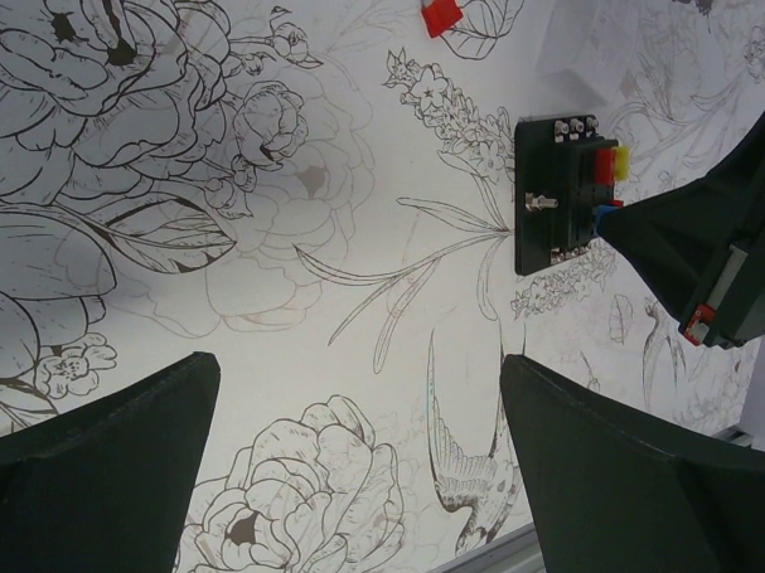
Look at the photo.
- Estimate depth: the fuse box at column 561, row 189. [cm]
= 27.0
- What lateral offset do the fingertips have to make up to be aligned with the fuse box at column 561, row 189? [cm] Use signs: + is left.
= -11.6
